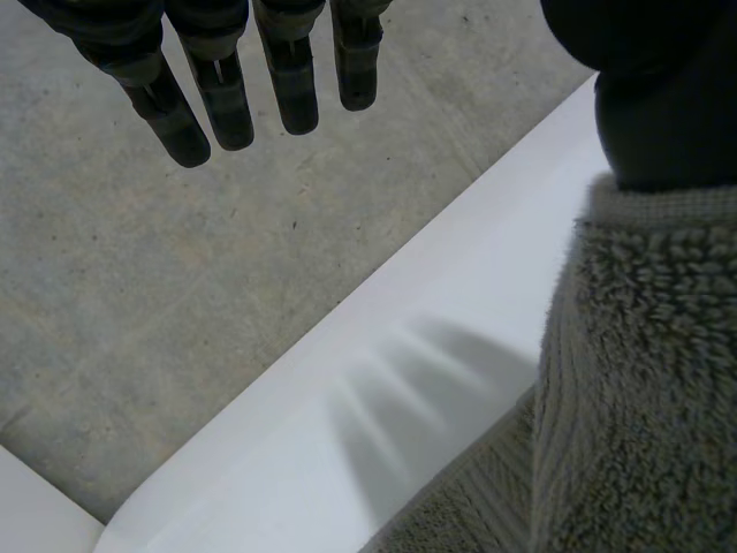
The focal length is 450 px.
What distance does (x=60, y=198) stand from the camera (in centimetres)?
43.3

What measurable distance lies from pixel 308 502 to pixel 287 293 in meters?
0.30

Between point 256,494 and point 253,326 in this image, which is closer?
point 256,494

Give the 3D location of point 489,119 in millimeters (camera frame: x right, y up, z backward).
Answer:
(144, 193, -539)

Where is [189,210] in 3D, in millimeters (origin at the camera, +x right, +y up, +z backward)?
(-186, 72, -464)

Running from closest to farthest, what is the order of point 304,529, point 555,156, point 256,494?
point 304,529 → point 256,494 → point 555,156

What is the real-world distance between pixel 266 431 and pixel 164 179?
27.6cm

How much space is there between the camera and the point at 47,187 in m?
0.43

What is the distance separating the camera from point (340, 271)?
511 millimetres

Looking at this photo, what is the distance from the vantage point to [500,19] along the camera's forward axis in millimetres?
529

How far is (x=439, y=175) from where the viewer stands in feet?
1.74

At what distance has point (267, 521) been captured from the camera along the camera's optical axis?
0.24 m

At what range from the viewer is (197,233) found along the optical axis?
0.47 meters

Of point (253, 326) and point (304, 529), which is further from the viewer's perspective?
point (253, 326)

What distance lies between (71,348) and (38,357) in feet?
0.10

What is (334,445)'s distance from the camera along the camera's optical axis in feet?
0.83

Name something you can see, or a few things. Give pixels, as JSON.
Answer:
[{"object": "towel", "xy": [645, 379]}]

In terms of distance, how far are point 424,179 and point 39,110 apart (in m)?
0.39
